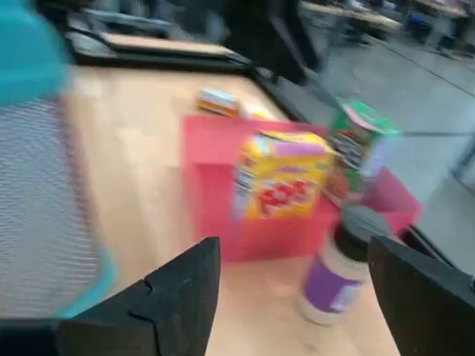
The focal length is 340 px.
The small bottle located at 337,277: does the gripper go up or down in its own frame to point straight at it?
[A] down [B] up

[A] down

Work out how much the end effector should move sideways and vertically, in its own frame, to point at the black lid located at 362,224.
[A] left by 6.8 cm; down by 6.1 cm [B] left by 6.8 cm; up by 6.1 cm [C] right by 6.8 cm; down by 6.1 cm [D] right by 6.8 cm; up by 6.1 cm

[C] right by 6.8 cm; down by 6.1 cm

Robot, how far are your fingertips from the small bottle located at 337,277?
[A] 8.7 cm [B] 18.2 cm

[B] 18.2 cm

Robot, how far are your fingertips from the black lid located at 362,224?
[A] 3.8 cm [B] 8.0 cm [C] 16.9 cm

[C] 16.9 cm

